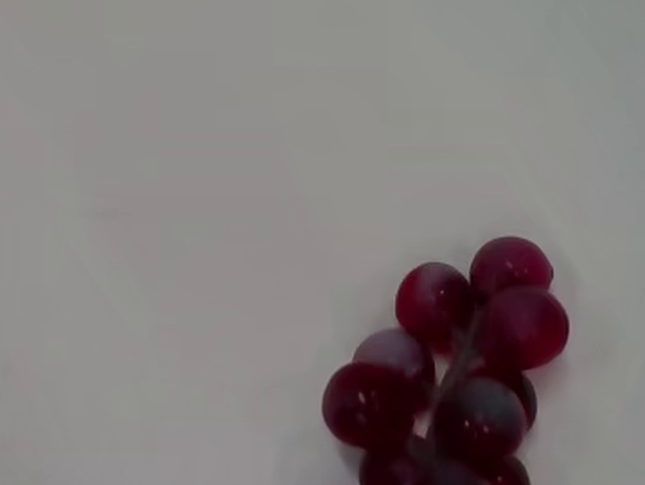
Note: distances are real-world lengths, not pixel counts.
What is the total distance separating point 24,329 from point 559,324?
12.2cm

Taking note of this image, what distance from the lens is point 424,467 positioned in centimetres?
20.5

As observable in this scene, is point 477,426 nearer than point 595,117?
Yes

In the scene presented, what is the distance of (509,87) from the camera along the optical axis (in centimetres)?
26.1

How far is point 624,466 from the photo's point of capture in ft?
0.72

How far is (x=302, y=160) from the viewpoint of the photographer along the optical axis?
26.0cm

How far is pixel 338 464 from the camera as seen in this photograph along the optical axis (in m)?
0.23

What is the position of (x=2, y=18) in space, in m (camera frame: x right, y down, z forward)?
(-0.082, -0.057, 0.293)

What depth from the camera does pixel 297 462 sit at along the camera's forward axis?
23.0cm

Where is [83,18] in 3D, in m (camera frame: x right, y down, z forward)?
(-0.061, -0.057, 0.288)

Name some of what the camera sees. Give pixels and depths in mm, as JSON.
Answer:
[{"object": "grapes", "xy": [451, 475], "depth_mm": 199}]

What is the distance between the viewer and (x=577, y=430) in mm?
225

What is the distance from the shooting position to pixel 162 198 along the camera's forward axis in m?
0.26

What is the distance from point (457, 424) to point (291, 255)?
0.209 ft

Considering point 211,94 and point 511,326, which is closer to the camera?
point 511,326

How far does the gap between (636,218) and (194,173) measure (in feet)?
0.34

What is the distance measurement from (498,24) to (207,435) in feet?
0.40
